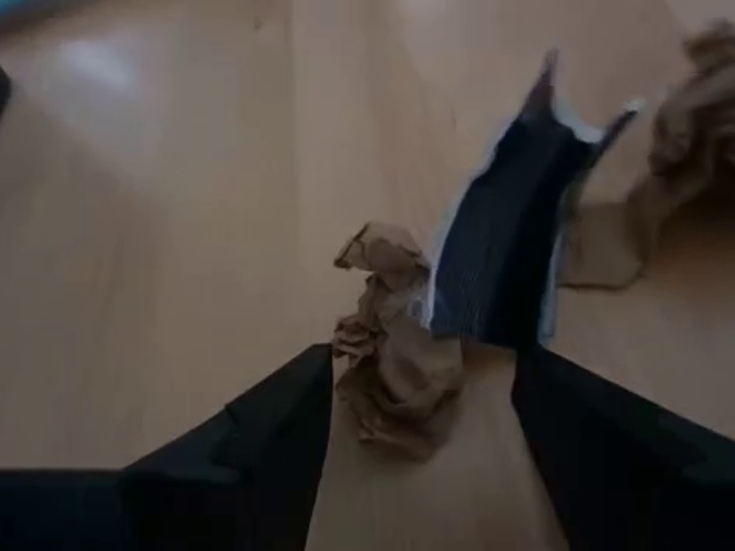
Which side of the image would the small brown scrap at (391, 345) move toward on its way to the dark wrapper at (507, 251), the left or the right?

Right

With respect to the dark wrapper at (507, 251), does the small brown scrap at (391, 345) appear down or up in the frame?

Down

